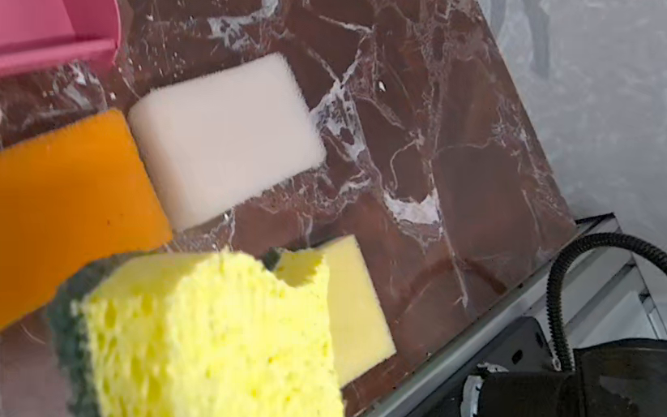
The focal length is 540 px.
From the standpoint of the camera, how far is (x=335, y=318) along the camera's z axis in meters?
0.335

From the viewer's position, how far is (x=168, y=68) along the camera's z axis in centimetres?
31.3

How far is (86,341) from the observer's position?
0.079 m

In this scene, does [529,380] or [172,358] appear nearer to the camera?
[172,358]

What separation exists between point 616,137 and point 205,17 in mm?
467

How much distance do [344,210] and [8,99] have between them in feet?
0.761

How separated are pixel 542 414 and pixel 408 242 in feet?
0.401

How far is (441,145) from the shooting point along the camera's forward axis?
495mm

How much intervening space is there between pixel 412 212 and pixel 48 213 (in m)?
0.285

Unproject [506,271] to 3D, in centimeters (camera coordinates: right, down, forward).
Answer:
(13.0, 4.5, 51.5)

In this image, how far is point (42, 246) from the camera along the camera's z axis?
22.0 cm

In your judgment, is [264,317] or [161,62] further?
[161,62]

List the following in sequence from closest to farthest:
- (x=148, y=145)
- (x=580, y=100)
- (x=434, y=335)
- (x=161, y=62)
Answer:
1. (x=148, y=145)
2. (x=161, y=62)
3. (x=434, y=335)
4. (x=580, y=100)

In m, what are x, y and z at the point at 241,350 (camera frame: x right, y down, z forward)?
(-0.017, 0.024, 0.100)

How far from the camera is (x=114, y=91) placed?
28.3 cm

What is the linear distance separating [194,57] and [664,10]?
1.525 feet

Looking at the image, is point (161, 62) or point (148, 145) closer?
point (148, 145)

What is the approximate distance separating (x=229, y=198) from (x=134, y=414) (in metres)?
0.220

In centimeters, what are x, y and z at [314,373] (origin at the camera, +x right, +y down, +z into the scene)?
(-0.5, 3.2, 12.1)

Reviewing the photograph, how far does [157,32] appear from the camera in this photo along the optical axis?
0.313 m

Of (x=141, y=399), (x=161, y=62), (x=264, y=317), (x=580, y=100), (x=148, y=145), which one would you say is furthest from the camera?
(x=580, y=100)

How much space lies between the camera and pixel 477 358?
1.472 ft

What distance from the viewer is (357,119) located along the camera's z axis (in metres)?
0.427
